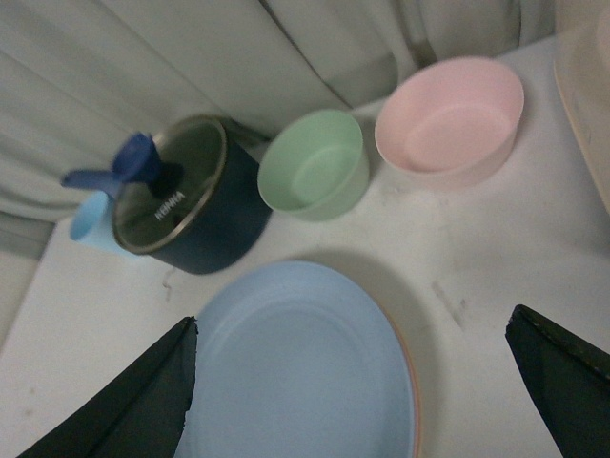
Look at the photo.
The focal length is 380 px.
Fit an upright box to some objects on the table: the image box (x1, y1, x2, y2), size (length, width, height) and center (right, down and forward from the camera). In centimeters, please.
pink bowl: [375, 57, 524, 190]; [11.5, 11.5, 4.3]; [12.7, -8.7, 32.7] cm
green cup: [258, 110, 369, 221]; [11.4, 11.3, 4.5]; [1.2, -5.7, 38.9] cm

